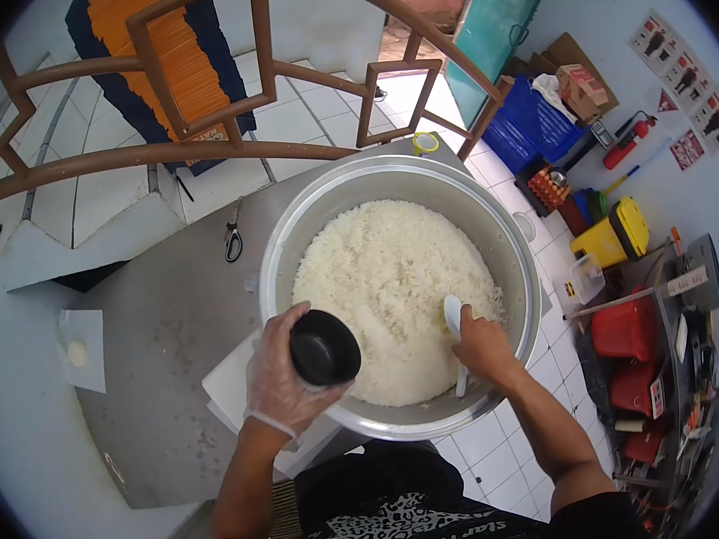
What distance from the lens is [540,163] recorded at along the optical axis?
5.886 ft

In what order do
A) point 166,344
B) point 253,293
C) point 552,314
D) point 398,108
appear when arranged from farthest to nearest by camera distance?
point 398,108, point 552,314, point 166,344, point 253,293

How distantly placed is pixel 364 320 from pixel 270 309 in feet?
0.611

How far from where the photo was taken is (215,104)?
521mm

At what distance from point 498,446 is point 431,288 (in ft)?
4.933

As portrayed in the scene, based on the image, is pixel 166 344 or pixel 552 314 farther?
pixel 552 314

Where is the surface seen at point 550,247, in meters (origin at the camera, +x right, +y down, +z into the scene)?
(1.453, -0.168, 1.727)

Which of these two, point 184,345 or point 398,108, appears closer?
point 184,345

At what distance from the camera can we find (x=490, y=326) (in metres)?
0.398

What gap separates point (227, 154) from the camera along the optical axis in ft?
1.894

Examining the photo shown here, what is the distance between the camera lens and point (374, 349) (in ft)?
1.553

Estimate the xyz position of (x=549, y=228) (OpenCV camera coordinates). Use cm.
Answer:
(148.8, -31.7, 177.4)

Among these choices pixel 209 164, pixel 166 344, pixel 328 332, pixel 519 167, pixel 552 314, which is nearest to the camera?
pixel 328 332

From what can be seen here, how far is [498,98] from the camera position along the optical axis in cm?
84.3

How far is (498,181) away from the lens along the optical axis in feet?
6.285

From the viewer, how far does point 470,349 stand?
39.6 cm

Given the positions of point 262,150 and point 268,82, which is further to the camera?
point 262,150

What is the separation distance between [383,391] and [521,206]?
198.8 centimetres

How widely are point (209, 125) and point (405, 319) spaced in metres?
0.584

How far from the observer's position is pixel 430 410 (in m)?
0.419

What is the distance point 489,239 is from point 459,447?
1358 millimetres

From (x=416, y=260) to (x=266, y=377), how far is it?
364 mm

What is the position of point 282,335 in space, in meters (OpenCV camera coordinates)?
(-0.079, 0.068, 0.271)
